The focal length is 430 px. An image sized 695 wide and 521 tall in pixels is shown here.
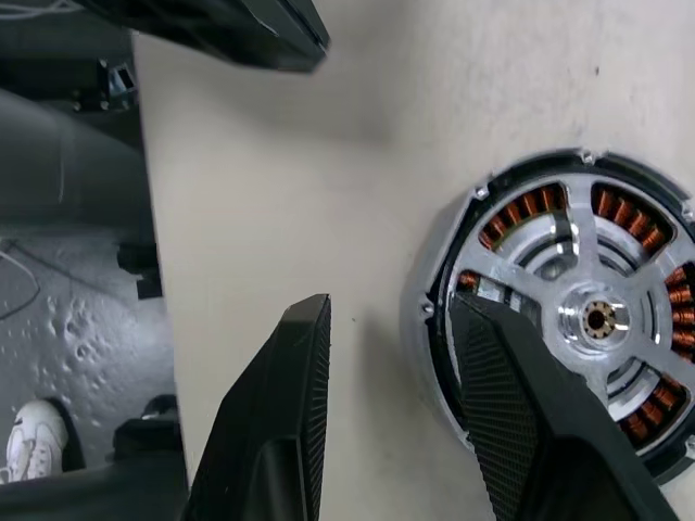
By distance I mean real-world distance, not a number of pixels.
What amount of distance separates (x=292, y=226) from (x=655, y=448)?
4.63 inches

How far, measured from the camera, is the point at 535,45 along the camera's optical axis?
15.4cm

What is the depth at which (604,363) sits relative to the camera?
0.114 meters

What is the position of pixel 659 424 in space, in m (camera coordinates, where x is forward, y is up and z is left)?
(0.115, -0.044, -0.084)

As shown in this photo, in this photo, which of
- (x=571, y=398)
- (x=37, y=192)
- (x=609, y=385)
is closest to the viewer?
(x=571, y=398)

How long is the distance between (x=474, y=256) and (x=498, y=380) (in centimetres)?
5.0

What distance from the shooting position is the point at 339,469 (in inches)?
5.04

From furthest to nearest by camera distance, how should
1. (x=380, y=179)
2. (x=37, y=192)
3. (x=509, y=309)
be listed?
(x=37, y=192) > (x=380, y=179) > (x=509, y=309)

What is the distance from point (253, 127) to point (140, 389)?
730mm

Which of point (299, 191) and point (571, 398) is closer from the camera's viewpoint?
point (571, 398)

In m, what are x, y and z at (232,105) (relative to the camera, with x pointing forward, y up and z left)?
(0.134, 0.049, 0.036)

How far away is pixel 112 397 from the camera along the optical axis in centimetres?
73.0

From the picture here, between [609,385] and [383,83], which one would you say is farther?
[383,83]

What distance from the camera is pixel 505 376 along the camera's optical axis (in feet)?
0.227

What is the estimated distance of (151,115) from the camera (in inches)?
5.16

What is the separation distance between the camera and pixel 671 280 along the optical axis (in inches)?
4.78

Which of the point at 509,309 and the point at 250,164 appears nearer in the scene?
the point at 509,309

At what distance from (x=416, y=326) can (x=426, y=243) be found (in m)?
0.030

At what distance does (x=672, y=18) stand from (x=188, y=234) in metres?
0.197

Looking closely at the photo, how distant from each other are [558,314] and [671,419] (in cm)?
4.1

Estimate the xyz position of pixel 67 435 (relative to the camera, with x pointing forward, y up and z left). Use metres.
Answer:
(0.723, -0.298, 0.478)

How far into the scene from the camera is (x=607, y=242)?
0.121 metres

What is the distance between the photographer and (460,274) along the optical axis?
0.117 m
